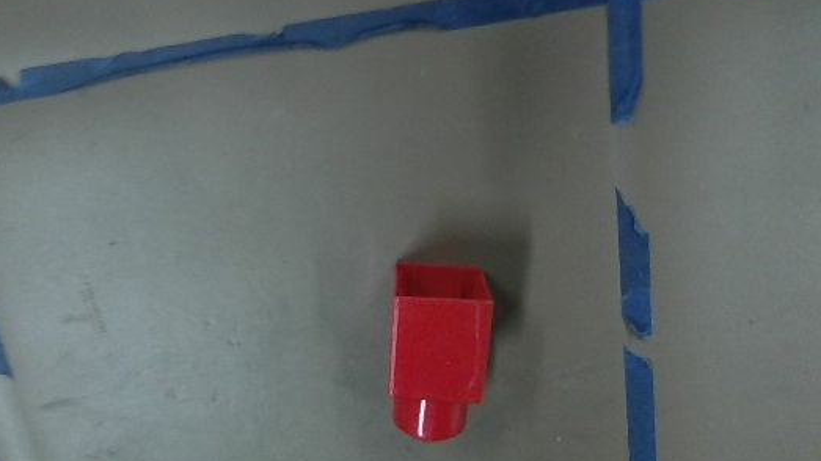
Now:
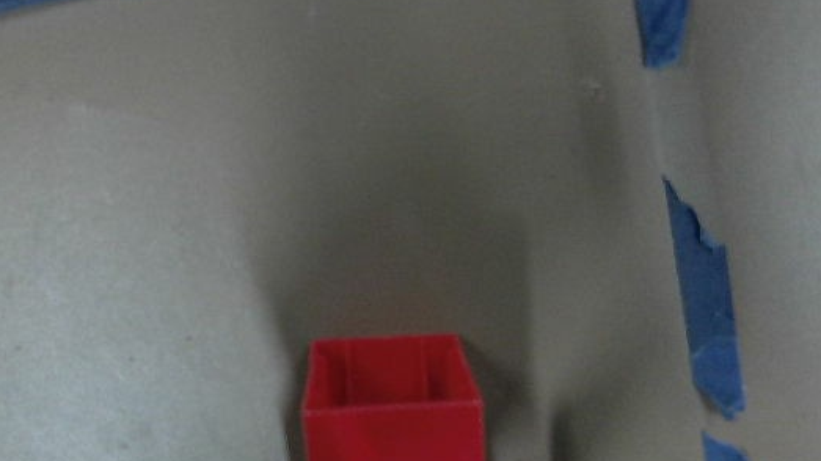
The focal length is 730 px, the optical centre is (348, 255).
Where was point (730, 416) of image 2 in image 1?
[642, 338]
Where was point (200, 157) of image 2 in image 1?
[345, 147]
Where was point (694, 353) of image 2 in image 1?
[624, 297]
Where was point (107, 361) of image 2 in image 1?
[271, 261]
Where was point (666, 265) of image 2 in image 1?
[612, 241]
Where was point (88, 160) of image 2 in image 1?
[280, 142]
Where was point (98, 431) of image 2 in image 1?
[258, 304]
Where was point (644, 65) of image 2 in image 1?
[611, 122]
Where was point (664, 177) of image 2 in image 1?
[616, 189]
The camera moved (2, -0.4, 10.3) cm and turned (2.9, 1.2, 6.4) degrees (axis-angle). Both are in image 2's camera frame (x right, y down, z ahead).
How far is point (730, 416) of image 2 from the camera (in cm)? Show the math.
In image 1: (642, 338)
Lens distortion: small
Without the rotation = (642, 338) rotated by (-2.9, -1.2, -6.4) degrees = (636, 342)
Disparity in x = 636 - 730 = -94 px
Pixels from centre = 636 - 348 = 288 px
Depth = (focal length · move right - pixels from centre · move ahead) / disparity = (730 · 2 - 288 · 10.3) / (-94) = (1460 - 2966.4) / (-94) = -1506.4 / (-94) = 16.0 cm
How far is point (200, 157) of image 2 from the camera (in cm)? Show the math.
In image 1: (345, 147)
Lens distortion: small
Without the rotation = (345, 147) rotated by (-2.9, -1.2, -6.4) degrees = (320, 186)
Disparity in x = 320 - 200 = 120 px
Pixels from centre = 320 - 348 = -28 px
Depth = (focal length · move right - pixels from centre · move ahead) / disparity = (730 · 2 - (-28) · 10.3) / 120 = (1460 - (-288.4)) / 120 = 1748.4 / 120 = 14.6 cm
